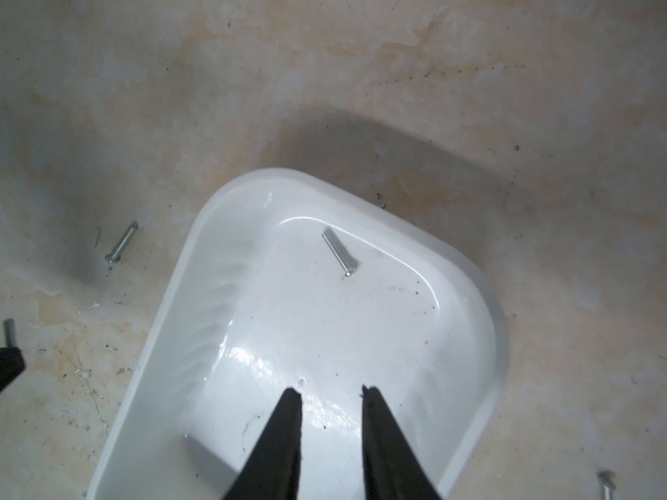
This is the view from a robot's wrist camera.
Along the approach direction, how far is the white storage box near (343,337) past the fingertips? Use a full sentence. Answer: The white storage box near (343,337) lies ahead of the gripper tips, along the gripper axis, by 8.6 cm.
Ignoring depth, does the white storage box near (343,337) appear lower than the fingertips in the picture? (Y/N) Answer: N.
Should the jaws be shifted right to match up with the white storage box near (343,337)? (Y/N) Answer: Y
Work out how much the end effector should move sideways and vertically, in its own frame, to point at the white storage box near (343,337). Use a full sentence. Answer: To center the white storage box near (343,337) on the tool axis, the gripper moves 1.9 cm to the right and 5.2 cm down.
